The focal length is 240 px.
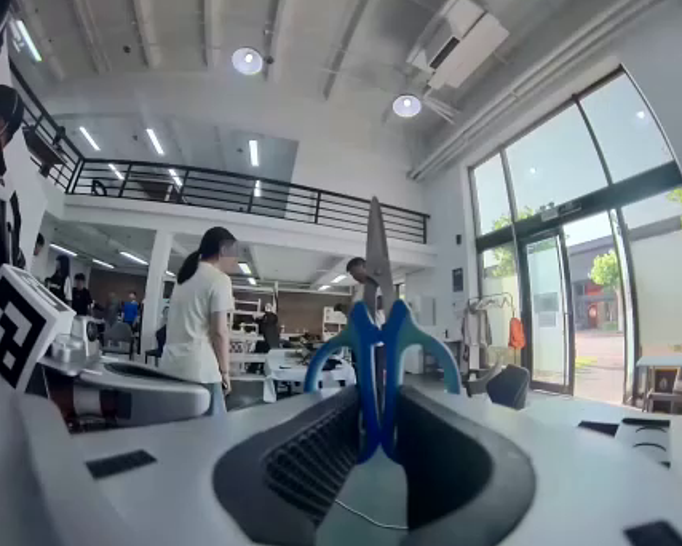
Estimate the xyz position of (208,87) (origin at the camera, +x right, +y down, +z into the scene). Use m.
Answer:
(-3.456, -4.500, 4.854)

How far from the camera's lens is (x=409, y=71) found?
4.06m

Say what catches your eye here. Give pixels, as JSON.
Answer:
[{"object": "scissors", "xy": [382, 345]}]

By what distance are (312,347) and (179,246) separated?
15.099ft

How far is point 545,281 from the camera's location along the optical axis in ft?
9.30

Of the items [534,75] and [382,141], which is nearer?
[534,75]

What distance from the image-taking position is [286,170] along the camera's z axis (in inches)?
268.09

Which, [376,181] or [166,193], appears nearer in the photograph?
[166,193]

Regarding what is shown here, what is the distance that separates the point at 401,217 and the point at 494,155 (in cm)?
246.0

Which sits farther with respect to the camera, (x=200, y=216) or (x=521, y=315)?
(x=200, y=216)

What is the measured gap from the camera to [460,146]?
170.13 inches

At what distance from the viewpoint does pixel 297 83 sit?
4893 millimetres

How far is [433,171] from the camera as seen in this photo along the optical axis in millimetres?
5314

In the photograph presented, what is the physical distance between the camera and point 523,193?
3.33 meters

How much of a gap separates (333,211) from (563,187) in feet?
13.95

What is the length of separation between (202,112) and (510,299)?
7.78 m

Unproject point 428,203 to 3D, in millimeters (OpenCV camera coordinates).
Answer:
(2144, -1741, 5547)

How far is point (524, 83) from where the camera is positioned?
8.523ft
